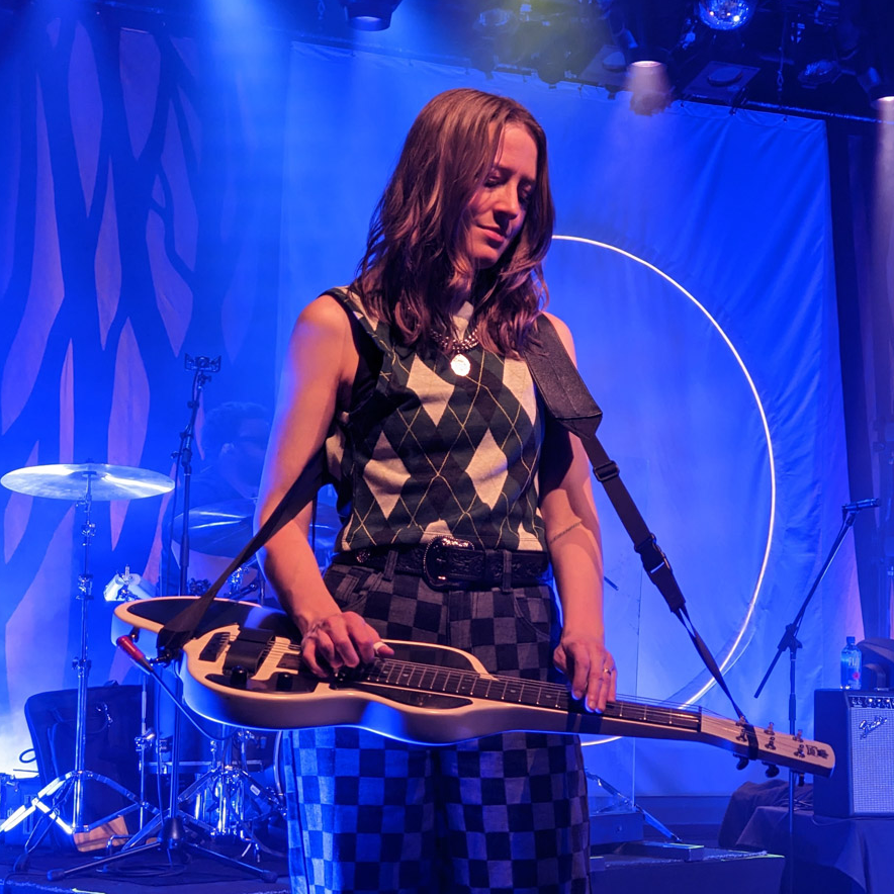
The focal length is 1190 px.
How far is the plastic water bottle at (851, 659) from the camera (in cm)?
555.1
